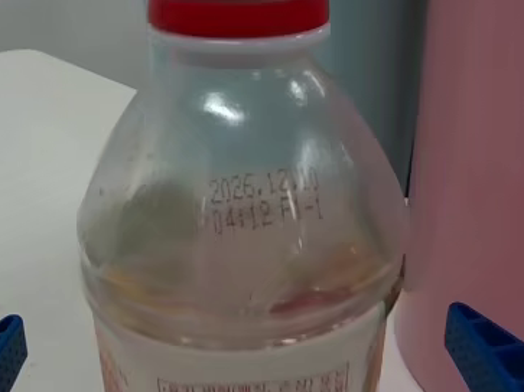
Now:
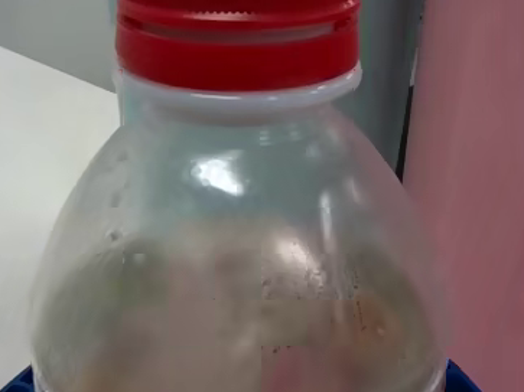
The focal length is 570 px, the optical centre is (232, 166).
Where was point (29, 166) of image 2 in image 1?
[65, 160]
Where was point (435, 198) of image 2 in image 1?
[438, 175]
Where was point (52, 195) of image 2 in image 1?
hidden
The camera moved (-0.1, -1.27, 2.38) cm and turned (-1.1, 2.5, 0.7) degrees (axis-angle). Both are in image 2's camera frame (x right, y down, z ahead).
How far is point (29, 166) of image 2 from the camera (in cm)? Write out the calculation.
In image 1: (65, 160)
Lens distortion: small
With the camera's turn undone = (65, 160) rotated by (1.1, -2.5, -0.7) degrees = (37, 151)
Shift in y = 151 − 166 = -15 px
Pixels from centre = 151 − 166 = -15 px
Depth = (focal length × move down − pixels from centre × move ahead) ÷ shift = (570 × (-1.27) − (-15) × 2.38) ÷ (-15) = (-723.9 − (-35.7)) ÷ (-15) = -688.2 ÷ (-15) = 45.9 cm
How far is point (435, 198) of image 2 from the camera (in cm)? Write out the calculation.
In image 1: (438, 175)
Lens distortion: small
With the camera's turn undone = (438, 175) rotated by (1.1, -2.5, -0.7) degrees = (410, 162)
Shift in y = 162 − 198 = -36 px
Pixels from centre = 162 − 166 = -4 px
Depth = (focal length × move down − pixels from centre × move ahead) ÷ shift = (570 × (-1.27) − (-4) × 2.38) ÷ (-36) = (-723.9 − (-9.52)) ÷ (-36) = -714.38 ÷ (-36) = 19.8 cm
